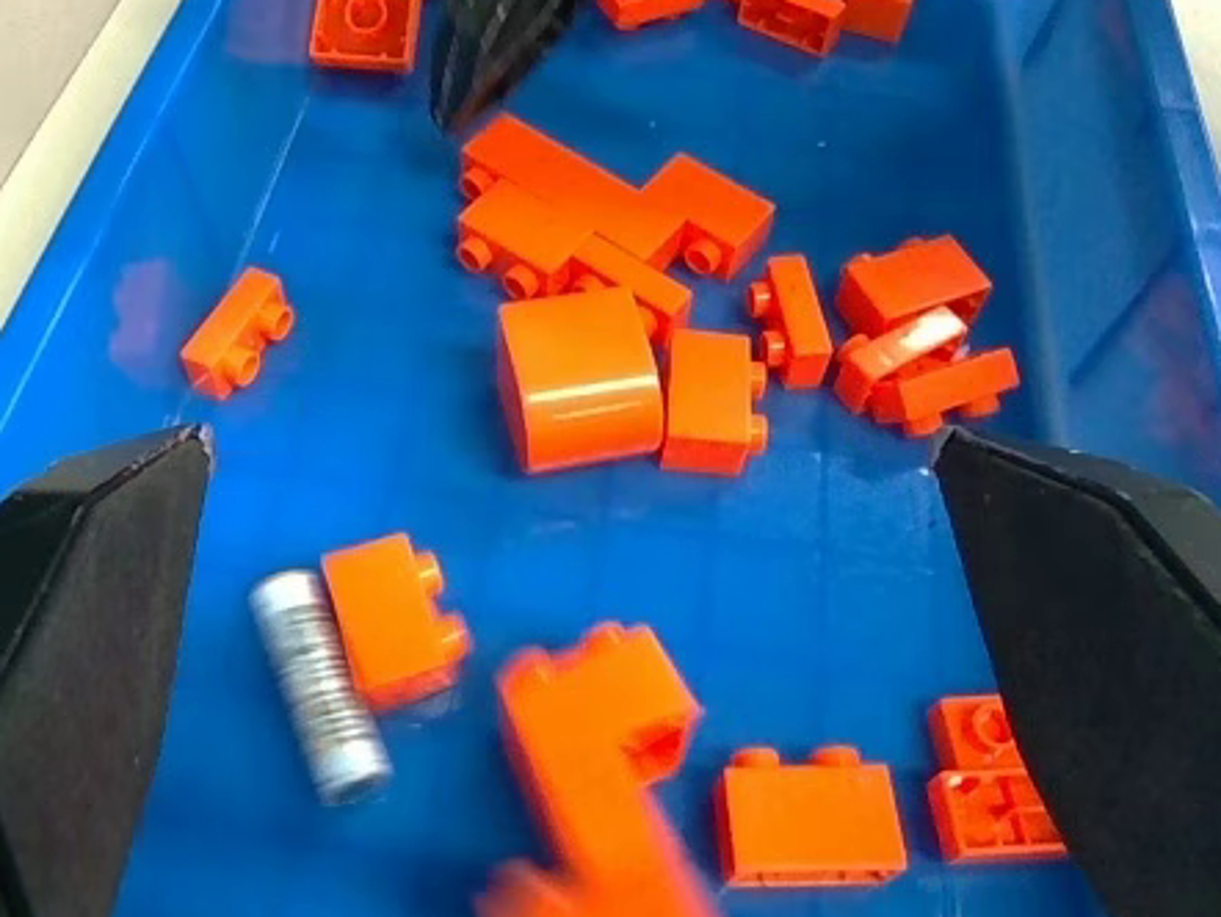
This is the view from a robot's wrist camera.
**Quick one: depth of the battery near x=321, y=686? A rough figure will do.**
around 8 inches

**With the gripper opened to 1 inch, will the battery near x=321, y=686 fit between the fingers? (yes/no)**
yes

